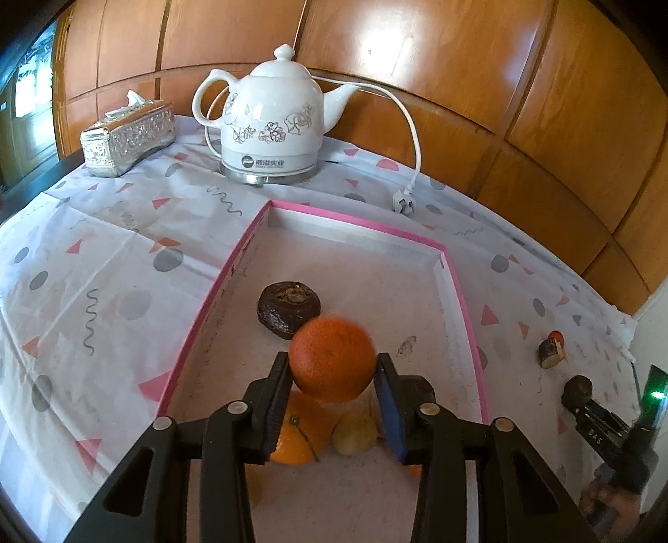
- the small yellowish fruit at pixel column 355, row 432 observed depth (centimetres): 12
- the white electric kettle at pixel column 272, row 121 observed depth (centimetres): 25
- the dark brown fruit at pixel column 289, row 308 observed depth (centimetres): 16
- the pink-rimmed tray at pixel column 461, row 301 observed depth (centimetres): 20
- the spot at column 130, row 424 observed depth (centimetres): 11
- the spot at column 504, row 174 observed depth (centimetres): 36
